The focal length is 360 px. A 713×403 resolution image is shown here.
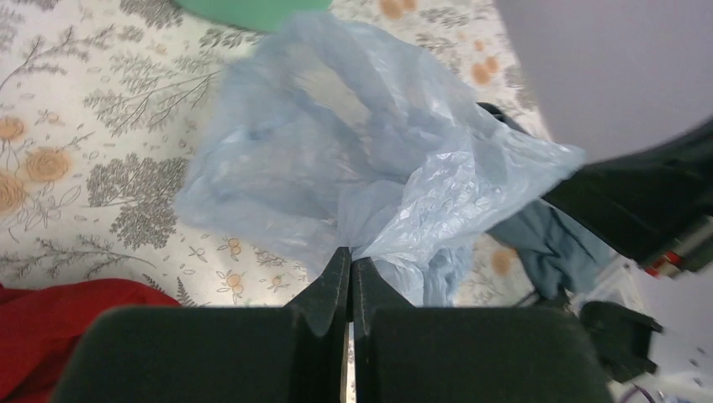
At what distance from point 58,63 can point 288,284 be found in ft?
0.947

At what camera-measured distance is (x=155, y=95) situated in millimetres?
347

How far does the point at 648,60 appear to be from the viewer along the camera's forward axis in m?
0.549

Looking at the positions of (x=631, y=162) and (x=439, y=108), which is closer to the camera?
(x=439, y=108)

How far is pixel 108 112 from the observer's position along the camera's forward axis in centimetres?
32.6

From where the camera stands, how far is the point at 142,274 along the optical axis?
1.033 feet

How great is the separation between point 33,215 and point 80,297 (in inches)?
3.57

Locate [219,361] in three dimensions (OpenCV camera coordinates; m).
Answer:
(-0.012, 0.013, 0.030)

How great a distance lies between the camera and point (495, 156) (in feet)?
0.670

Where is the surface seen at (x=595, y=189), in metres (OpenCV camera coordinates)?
(0.159, -0.011, 0.240)

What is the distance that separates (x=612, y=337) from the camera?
1.308 ft

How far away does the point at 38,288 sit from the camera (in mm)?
280

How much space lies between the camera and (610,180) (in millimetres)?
234

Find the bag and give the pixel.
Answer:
(336, 159)

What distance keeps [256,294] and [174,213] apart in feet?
0.357

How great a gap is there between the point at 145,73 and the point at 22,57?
0.089m

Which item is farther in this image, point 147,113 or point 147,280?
point 147,113
